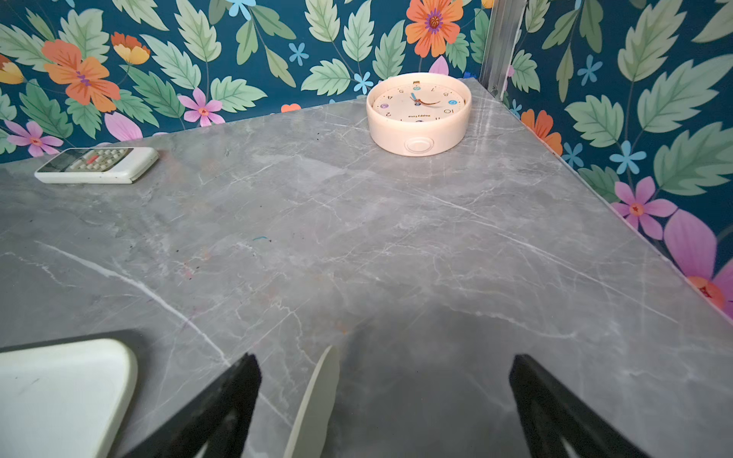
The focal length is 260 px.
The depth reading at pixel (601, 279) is 19 cm.
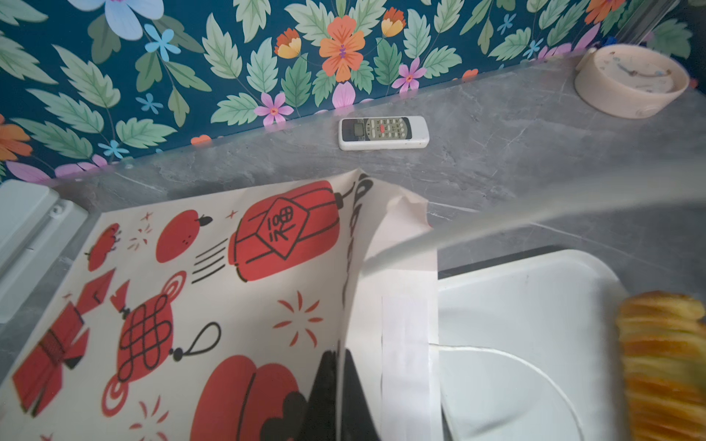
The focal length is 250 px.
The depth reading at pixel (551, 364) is 23 cm.
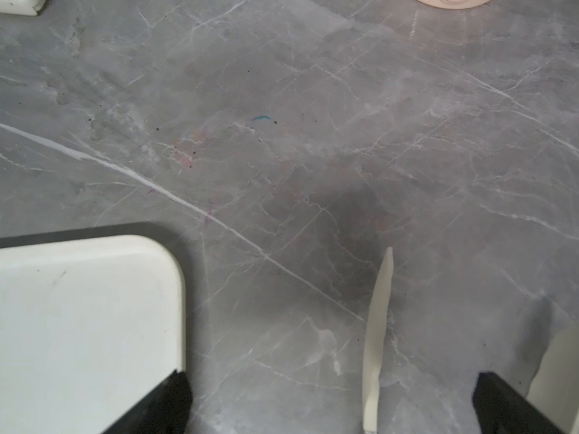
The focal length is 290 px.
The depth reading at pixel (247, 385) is 18 cm.
